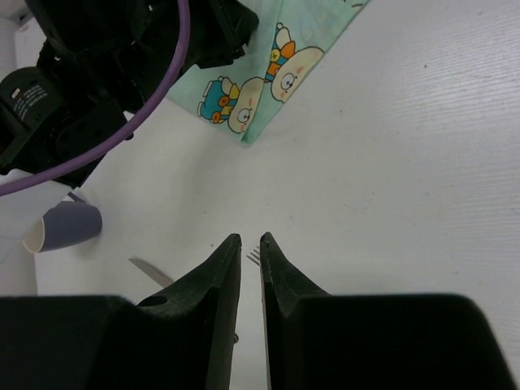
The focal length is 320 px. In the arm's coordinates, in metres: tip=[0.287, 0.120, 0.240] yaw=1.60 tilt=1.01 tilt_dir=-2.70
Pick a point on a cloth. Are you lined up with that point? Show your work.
Cloth: at (239, 97)
Spot straight below the gripper: (369, 217)
Offset right in the picture ≈ -0.152 m
Offset up in the picture ≈ 0.148 m
Picture right, in the arm's axes = (cos(yaw), sin(yaw)) = (cos(1.60), sin(1.60)) = (-0.029, 1.000)
Picture up, in the arm's axes = (-sin(yaw), cos(yaw)) = (-1.000, -0.029)
Move = offset right × picture right + offset up × picture up = -0.152 × (-0.029, 1.000) + 0.148 × (-1.000, -0.029) = (-0.144, -0.156) m
Goal = tip + move = (0.287, 0.120) + (-0.144, -0.156) = (0.143, -0.036) m
Length of the move = √((-0.144)² + (-0.156)²) = 0.212 m
Lined up (within 0.02 m)? 0.212 ≥ 0.02, so no
